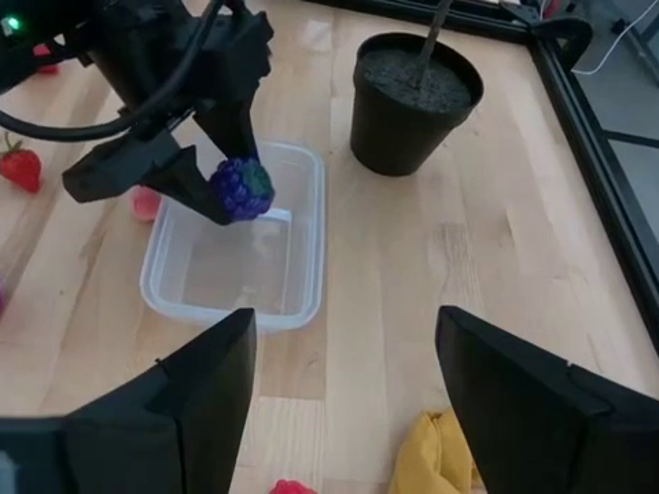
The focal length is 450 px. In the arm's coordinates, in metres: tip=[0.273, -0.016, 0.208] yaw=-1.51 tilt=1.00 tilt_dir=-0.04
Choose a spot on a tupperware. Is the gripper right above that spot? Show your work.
Tupperware: at (275, 280)
Where the gripper would land: (266, 477)
Gap right in the image ≈ 0.000 m
Gap up in the image ≈ 0.146 m
Image right, in the arm's axes = (cos(yaw), sin(yaw)) = (cos(-1.51), sin(-1.51)) = (0.061, -0.998)
Image up, in the arm's axes = (-sin(yaw), cos(yaw)) = (0.998, 0.061)
Move = gap right × image right + gap up × image up = 0.000 × (0.061, -0.998) + 0.146 × (0.998, 0.061) = (0.146, 0.009) m
Target = tip + move = (0.273, -0.016) + (0.146, 0.009) = (0.419, -0.007) m
Distance to move = √(0.146² + 0.009²) = 0.146 m
Lined up (within 0.02 m)? 0.146 ≥ 0.02, so no
